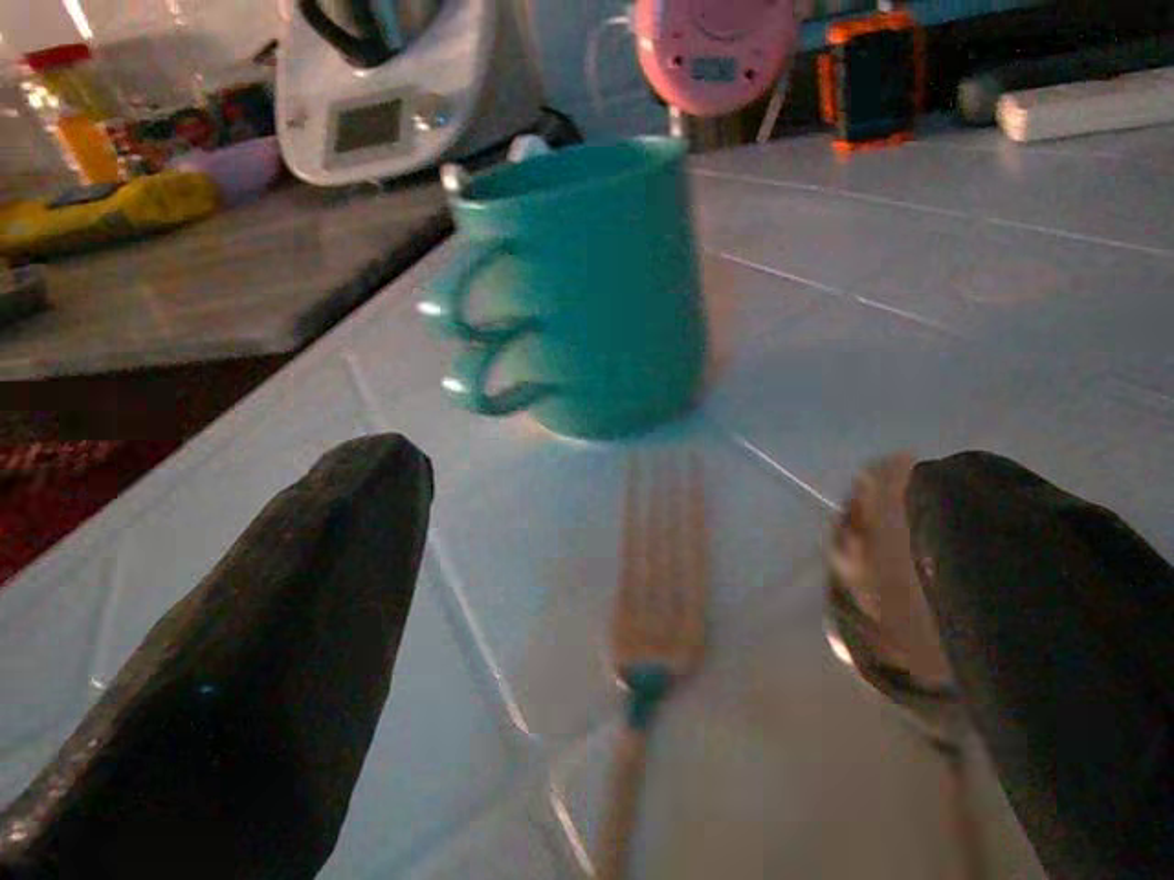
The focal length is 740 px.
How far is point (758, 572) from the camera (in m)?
0.184
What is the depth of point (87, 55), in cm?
103.8
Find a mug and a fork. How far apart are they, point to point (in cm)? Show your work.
Mug: at (573, 266), depth ≈ 21.3 cm
Fork: at (657, 624), depth ≈ 17.7 cm
Gap in the image plane ≈ 9.6 cm
Depth gap = 21.3 − 17.7 = 3.6 cm
Total distance = √(gap in the image plane² + depth gap²) = √(9.6² + 3.6²) = 10.3 cm
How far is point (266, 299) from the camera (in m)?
0.519
